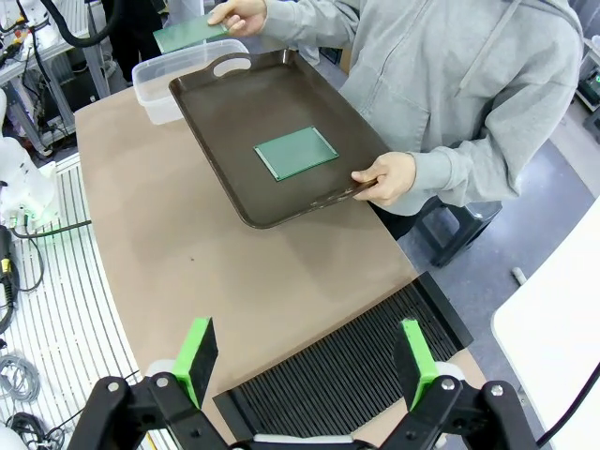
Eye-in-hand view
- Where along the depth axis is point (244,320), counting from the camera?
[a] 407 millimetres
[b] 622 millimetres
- [b]
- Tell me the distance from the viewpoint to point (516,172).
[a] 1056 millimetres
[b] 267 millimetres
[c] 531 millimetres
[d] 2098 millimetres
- [c]
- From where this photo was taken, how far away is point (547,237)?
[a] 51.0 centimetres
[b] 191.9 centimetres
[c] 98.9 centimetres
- [b]
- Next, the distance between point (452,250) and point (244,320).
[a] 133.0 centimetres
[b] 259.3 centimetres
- [a]
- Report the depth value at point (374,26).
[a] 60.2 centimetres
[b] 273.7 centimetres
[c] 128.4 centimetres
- [a]
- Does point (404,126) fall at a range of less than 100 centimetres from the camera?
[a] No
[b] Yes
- [b]
